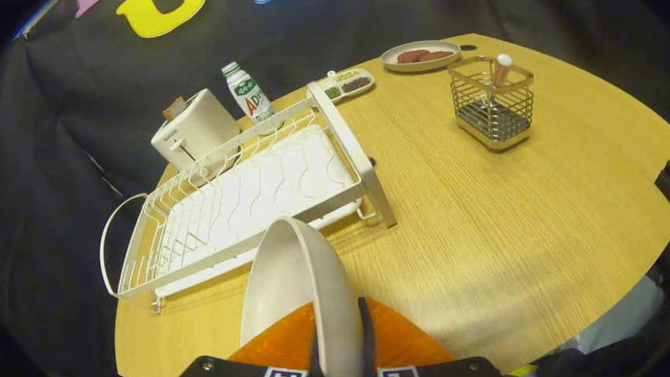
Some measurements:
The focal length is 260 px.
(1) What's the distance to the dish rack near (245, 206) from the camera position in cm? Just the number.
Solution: 38.5
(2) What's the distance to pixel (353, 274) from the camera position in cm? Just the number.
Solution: 24.7
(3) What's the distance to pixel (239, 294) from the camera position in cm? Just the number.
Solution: 28.3
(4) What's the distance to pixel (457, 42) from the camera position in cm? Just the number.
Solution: 62.4
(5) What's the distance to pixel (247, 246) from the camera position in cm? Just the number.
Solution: 23.8
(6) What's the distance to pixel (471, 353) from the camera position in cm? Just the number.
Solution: 14.2
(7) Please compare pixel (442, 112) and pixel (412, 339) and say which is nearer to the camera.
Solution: pixel (412, 339)
